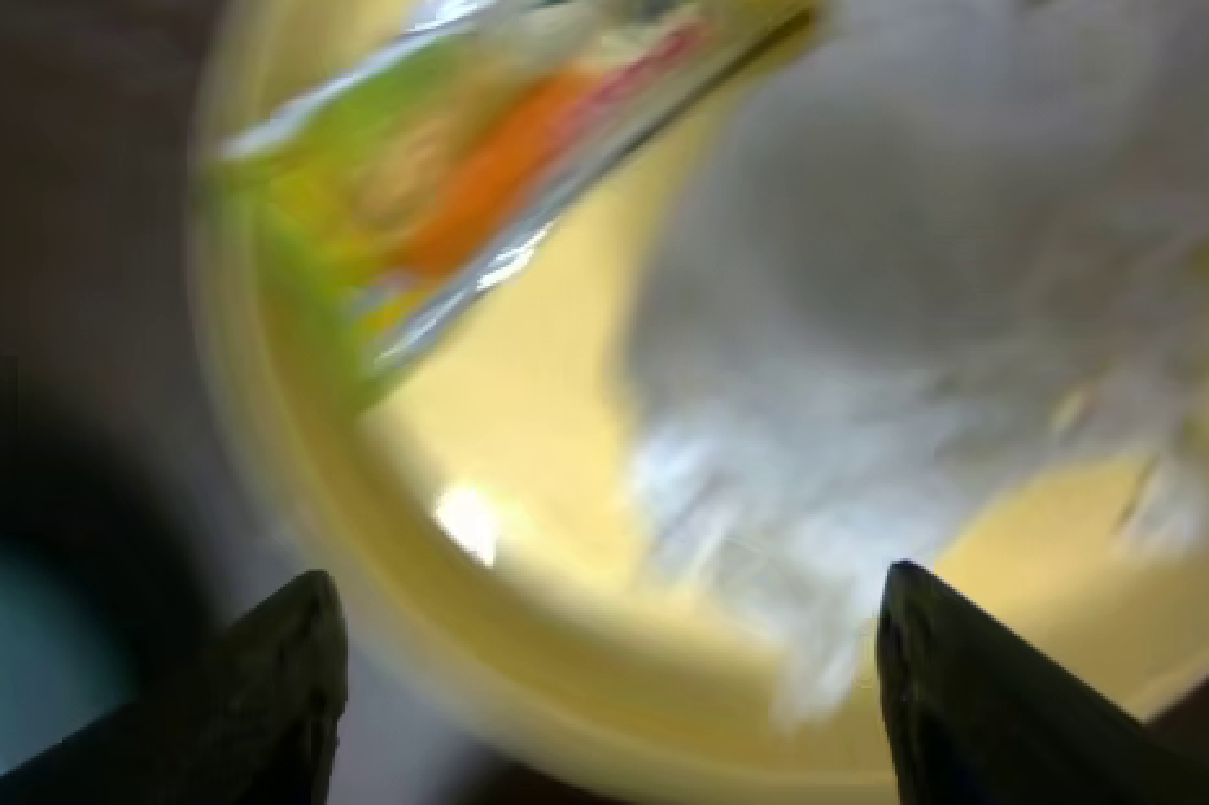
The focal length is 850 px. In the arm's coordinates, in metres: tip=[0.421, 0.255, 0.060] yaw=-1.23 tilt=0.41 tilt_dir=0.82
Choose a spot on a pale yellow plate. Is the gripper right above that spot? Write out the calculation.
Pale yellow plate: at (610, 679)
Going straight down, the gripper lands at: (662, 500)
Gap right in the image ≈ -0.008 m
Gap up in the image ≈ -0.031 m
Image right, in the arm's axes = (cos(yaw), sin(yaw)) = (cos(-1.23), sin(-1.23)) = (0.334, -0.942)
Image up, in the arm's axes = (-sin(yaw), cos(yaw)) = (0.942, 0.334)
Move = gap right · image right + gap up · image up = -0.008 · (0.334, -0.942) + (-0.031) · (0.942, 0.334) = (-0.032, -0.003) m
Target = tip + move = (0.421, 0.255) + (-0.032, -0.003) = (0.389, 0.252) m
Distance to move = √((-0.032)² + (-0.003)²) = 0.032 m
Lined up (within 0.02 m)? 0.032 ≥ 0.02, so no
